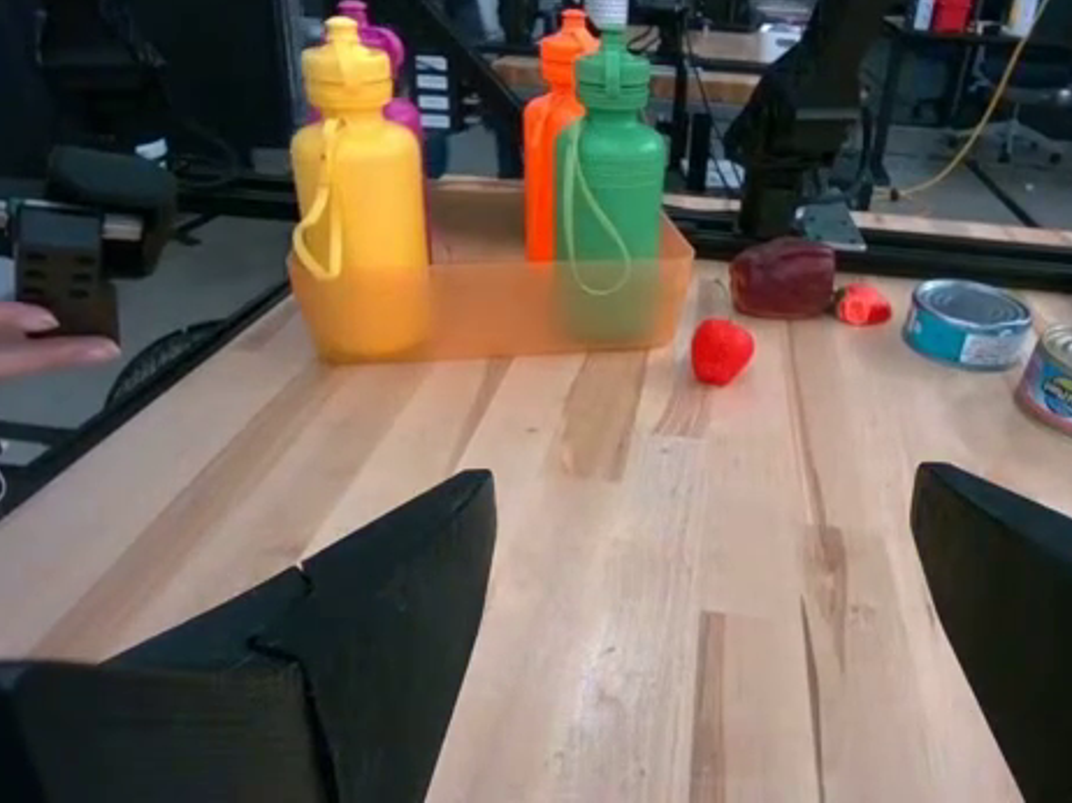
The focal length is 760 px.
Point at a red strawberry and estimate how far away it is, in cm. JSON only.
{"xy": [725, 346], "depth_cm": 47.6}
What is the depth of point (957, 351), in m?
0.520
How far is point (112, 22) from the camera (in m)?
0.622
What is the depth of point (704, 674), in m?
0.291
